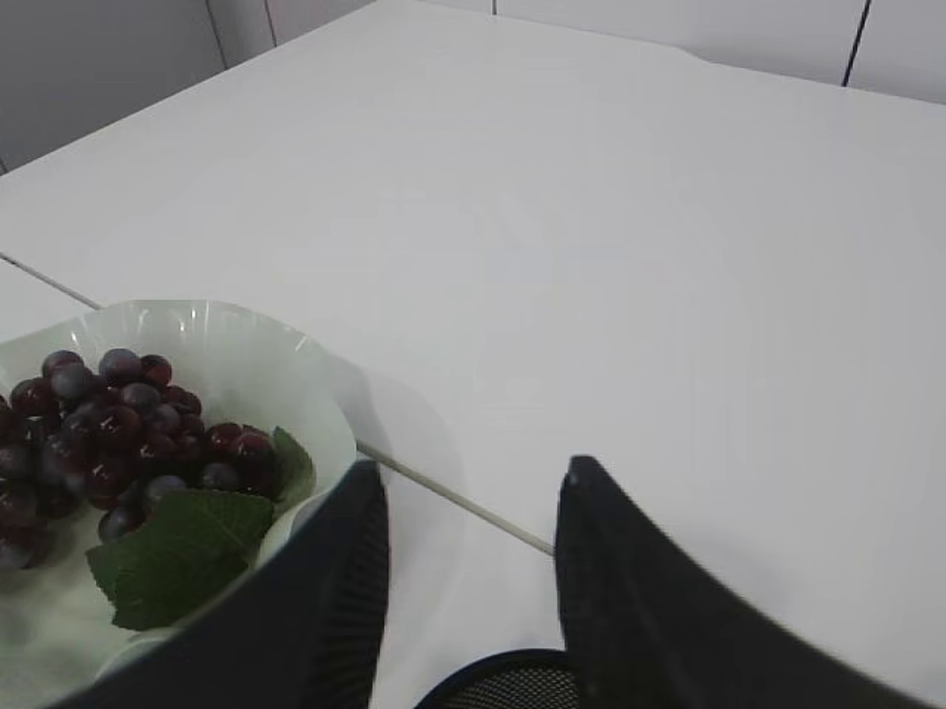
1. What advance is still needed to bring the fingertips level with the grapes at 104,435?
16.6 centimetres
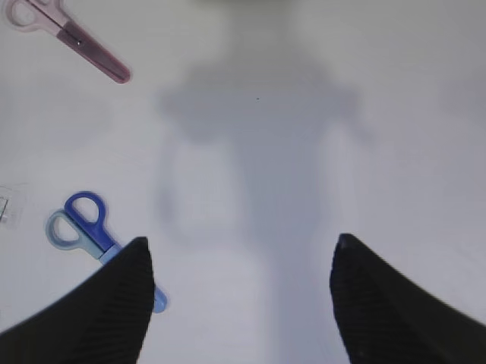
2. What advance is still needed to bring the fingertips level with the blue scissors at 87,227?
16.9 centimetres
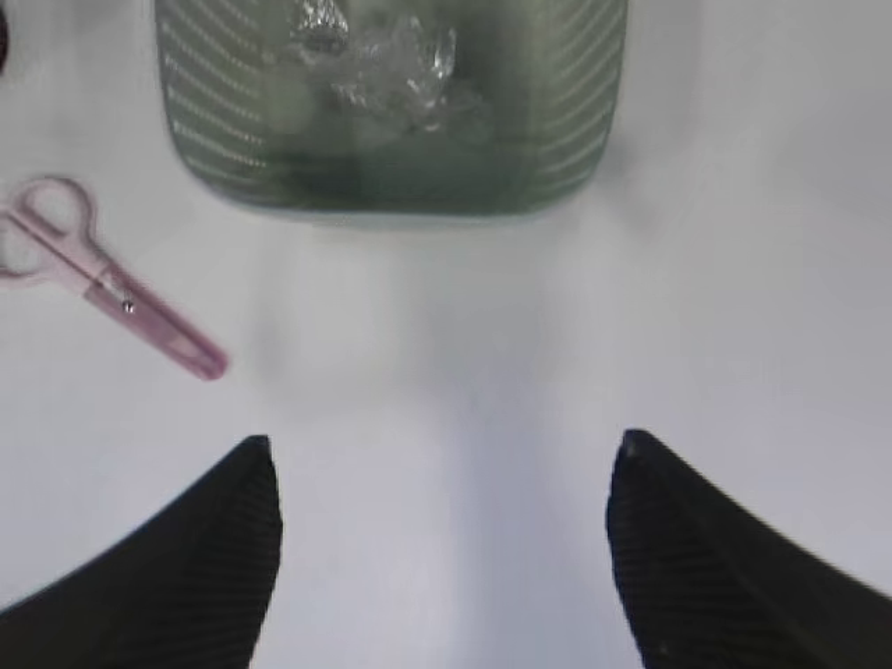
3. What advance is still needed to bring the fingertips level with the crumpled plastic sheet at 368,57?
23.2 centimetres
